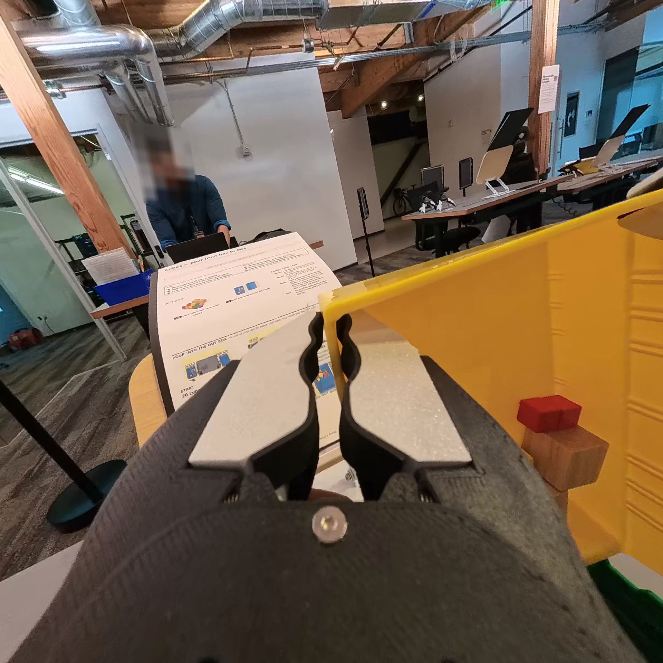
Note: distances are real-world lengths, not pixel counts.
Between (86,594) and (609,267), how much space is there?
268 mm

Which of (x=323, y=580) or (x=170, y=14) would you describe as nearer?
(x=323, y=580)

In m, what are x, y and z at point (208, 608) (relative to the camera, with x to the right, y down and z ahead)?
(-0.018, 0.040, 0.040)

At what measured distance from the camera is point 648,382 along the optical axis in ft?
0.583

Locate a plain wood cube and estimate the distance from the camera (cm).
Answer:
[567, 457], 21.0 cm

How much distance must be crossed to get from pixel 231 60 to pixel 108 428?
427.9 cm

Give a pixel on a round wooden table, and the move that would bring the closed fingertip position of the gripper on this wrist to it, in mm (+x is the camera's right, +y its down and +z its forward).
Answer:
[143,398], offset (-244, 97, 217)

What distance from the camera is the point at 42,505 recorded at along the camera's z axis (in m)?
1.593

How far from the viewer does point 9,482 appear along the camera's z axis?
1.860 m

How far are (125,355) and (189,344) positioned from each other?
425.4cm

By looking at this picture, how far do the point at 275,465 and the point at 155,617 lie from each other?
0.031 m

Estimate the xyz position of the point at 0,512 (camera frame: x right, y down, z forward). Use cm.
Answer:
(-193.2, 105.8, 162.2)

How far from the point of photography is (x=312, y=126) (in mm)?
4175

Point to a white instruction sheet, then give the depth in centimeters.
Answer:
(233, 305), 43.5 centimeters

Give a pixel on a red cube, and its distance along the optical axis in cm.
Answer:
(549,412), 22.0 cm

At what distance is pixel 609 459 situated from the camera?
211 millimetres

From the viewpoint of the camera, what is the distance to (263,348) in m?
0.098

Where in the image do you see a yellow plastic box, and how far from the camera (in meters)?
(502, 323), 0.214 meters

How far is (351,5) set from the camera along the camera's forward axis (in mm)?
2466

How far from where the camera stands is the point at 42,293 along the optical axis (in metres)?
4.429

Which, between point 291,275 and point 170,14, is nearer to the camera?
point 291,275

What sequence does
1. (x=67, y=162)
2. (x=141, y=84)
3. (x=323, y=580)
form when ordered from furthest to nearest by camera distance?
(x=141, y=84)
(x=67, y=162)
(x=323, y=580)
